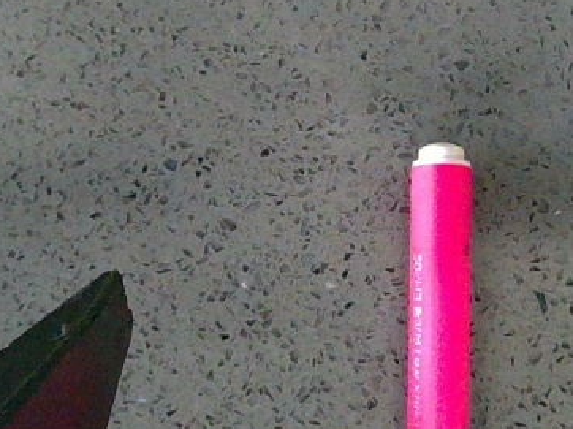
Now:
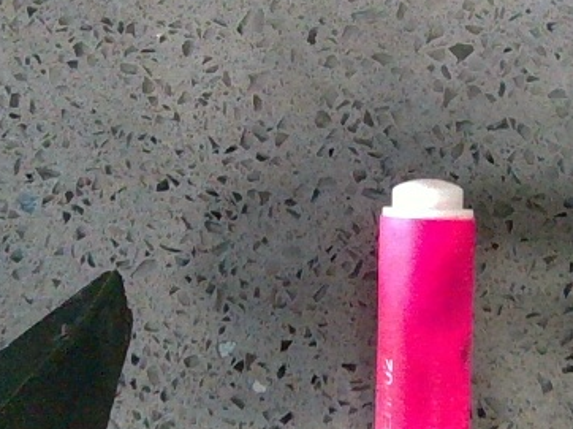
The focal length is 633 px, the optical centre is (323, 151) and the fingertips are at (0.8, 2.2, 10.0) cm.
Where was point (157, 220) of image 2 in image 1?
[261, 175]
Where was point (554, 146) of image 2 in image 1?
[521, 125]
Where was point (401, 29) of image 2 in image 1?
[422, 51]
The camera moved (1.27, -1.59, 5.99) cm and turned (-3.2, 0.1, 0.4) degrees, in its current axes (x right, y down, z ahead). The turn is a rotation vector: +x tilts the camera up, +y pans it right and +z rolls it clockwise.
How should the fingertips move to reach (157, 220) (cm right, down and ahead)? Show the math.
Same point in image 1: (261, 175)
Lens distortion: small
Corrected for the turn = (261, 175) rotated by (3.2, -0.1, -0.4) degrees = (260, 140)
Parallax in x = 260 - 157 = 103 px
Pixels from centre = 260 - 323 = -63 px
Depth = (focal length * move right - pixels from centre * move ahead) / parallax = (633 * 1.27 - (-63) * 5.99) / 103 = (803.91 - (-377.37)) / 103 = 1181.28 / 103 = 11.5 cm
Right of the camera = (x - centre x) * depth / focal length = (157 - 323) * 11.5 / 633 = -3.0 cm
Down from the camera = (y - centre y) * depth / focal length = (220 - 151) * 11.5 / 633 = 1.3 cm
Offset = (right, down, depth) - fingertips = (-3.0, 1.3, 11.5) - (0.8, 2.2, 10.0) = (-3.8, -0.9, 1.5) cm
Between the fingers? no
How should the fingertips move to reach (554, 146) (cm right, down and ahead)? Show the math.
Same point in image 1: (521, 125)
Lens distortion: small
Corrected for the turn = (521, 125) rotated by (3.2, -0.1, -0.4) degrees = (520, 88)
Parallax in y = 88 - 146 = -58 px
Pixels from centre = 88 - 151 = -63 px
Depth = (focal length * move down - pixels from centre * move ahead) / parallax = (633 * (-1.59) - (-63) * 5.99) / (-58) = (-1006.47 - (-377.37)) / (-58) = -629.1 / (-58) = 10.8 cm
Right of the camera = (x - centre x) * depth / focal length = (554 - 323) * 10.8 / 633 = 3.9 cm
Down from the camera = (y - centre y) * depth / focal length = (146 - 151) * 10.8 / 633 = -0.1 cm
Offset = (right, down, depth) - fingertips = (3.9, -0.1, 10.8) - (0.8, 2.2, 10.0) = (3.1, -2.3, 0.8) cm
Between the fingers? no
